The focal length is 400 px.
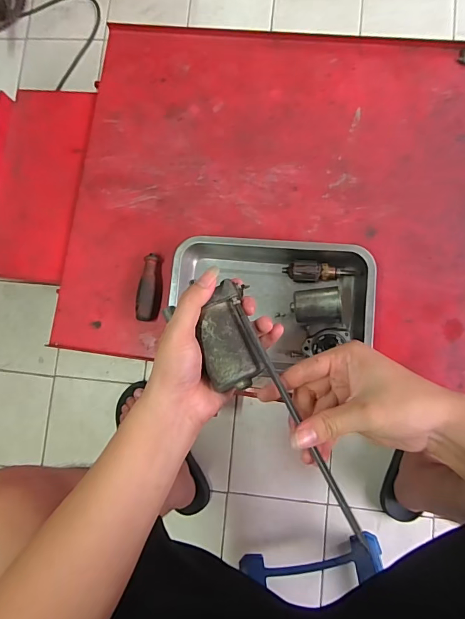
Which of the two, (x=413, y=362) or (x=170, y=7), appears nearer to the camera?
(x=413, y=362)

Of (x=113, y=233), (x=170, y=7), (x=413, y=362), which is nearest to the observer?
(x=413, y=362)

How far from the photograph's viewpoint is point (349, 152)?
682mm

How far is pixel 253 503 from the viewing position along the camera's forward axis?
0.784 meters

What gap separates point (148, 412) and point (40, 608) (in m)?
0.150

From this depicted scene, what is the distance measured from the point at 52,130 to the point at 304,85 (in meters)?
0.451

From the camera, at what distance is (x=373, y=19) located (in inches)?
35.32

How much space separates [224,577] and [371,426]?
0.885ft

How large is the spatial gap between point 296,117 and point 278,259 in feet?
0.807

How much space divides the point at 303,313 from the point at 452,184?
12.82 inches

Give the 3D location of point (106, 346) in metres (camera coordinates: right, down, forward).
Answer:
(-0.211, 0.064, 0.679)

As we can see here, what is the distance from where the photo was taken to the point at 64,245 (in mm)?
709

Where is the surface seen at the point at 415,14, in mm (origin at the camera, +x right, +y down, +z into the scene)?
(394, -634, 884)

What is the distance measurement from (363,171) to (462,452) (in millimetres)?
508

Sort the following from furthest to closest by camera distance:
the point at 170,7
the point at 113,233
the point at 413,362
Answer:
1. the point at 170,7
2. the point at 113,233
3. the point at 413,362

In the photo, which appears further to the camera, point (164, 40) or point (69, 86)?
point (69, 86)

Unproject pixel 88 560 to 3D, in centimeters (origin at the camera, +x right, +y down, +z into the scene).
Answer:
(-10.6, 18.6, 29.0)

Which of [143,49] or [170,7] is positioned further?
[170,7]

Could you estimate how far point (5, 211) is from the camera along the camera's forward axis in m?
0.734

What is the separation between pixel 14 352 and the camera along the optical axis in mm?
892

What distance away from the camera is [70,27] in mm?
977

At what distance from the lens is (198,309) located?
0.338m

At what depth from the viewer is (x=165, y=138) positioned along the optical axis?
719 millimetres
